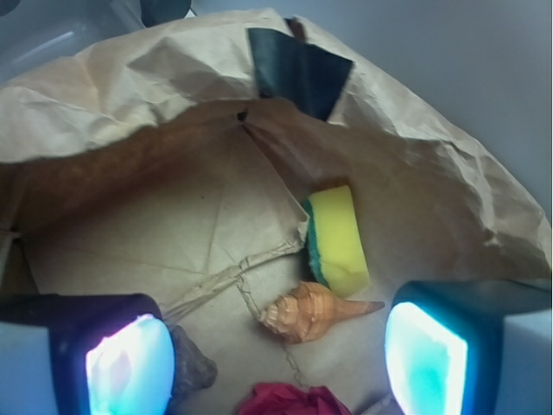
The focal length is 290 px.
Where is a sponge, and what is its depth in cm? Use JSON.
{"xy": [339, 238], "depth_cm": 15.7}
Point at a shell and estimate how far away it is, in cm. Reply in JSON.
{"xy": [316, 311], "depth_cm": 14.0}
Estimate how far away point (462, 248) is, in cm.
14.4
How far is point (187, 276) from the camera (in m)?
0.16
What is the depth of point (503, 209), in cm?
11.5
